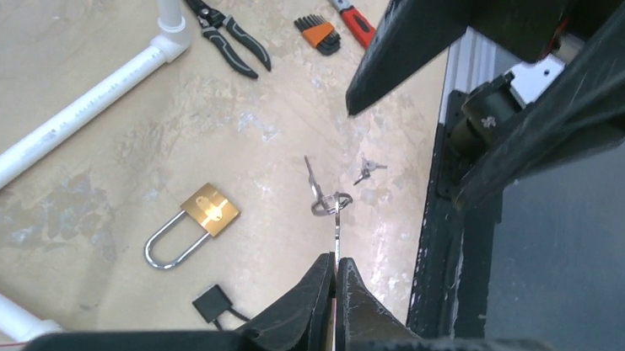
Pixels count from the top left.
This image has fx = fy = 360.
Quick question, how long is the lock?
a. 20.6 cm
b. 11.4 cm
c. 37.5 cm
b.
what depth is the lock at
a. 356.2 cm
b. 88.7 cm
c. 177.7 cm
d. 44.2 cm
d.
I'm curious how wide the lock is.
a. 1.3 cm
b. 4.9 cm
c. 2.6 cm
b.
